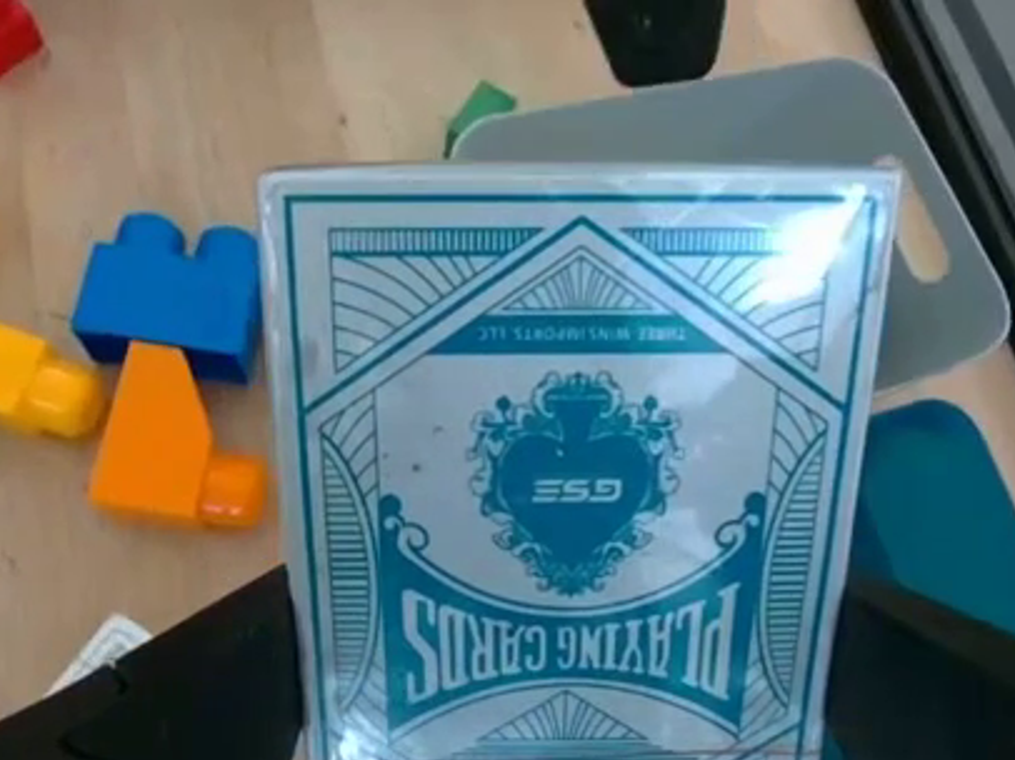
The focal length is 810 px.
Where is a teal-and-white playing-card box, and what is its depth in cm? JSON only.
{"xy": [576, 336], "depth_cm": 8.4}
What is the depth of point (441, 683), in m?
0.10
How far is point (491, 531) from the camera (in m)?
0.09
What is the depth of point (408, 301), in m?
0.08
